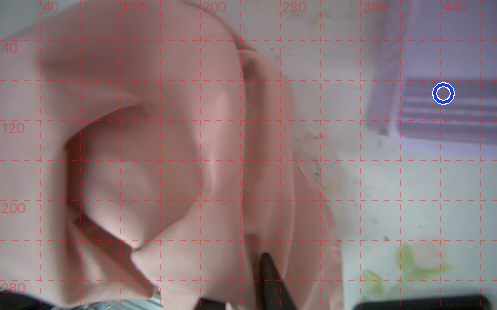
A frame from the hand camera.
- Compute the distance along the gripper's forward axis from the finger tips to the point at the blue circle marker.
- That'd be 149 mm.
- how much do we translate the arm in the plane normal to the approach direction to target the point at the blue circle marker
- Needs 232 mm to the right and 65 mm up to point at the point at the blue circle marker.
